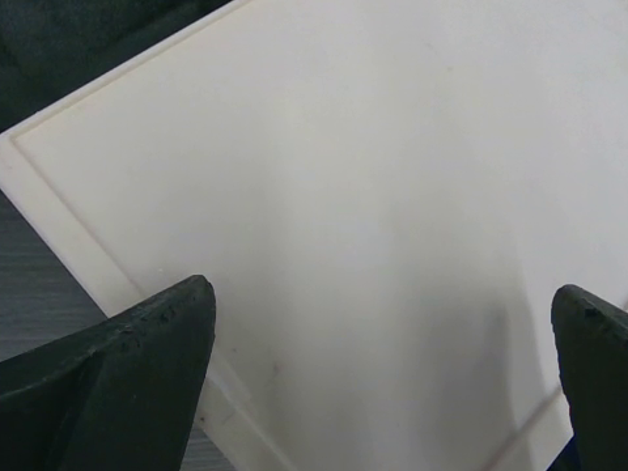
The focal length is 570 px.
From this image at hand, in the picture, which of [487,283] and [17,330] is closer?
[487,283]

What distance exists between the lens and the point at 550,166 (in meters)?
0.177

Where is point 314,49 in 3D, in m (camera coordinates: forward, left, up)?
(0.192, -0.001, 0.063)

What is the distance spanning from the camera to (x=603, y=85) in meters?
0.189

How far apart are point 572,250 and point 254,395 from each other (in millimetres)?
104

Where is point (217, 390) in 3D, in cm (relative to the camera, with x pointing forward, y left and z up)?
(15.0, 2.4, -4.0)

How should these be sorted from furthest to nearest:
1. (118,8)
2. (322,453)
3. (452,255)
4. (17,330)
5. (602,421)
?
(17,330) > (118,8) > (452,255) > (322,453) > (602,421)

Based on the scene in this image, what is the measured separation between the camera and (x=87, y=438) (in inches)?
3.62

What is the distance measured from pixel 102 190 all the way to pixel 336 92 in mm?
77

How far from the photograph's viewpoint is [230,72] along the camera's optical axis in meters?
0.188

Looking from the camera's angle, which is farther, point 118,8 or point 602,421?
point 118,8

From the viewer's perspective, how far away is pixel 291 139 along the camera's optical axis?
17.9cm

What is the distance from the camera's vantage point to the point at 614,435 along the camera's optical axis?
101 millimetres

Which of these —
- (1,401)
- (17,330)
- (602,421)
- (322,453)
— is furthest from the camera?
(17,330)

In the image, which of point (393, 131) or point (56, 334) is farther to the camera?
point (56, 334)

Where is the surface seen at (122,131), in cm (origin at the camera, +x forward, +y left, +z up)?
(18.1, 5.8, 3.2)

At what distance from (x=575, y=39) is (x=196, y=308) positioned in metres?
0.163

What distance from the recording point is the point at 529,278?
164 mm

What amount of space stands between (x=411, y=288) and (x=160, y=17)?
214mm

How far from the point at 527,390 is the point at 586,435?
0.036 meters

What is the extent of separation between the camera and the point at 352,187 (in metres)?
0.173

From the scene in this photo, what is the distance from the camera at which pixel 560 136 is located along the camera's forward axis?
0.595 ft
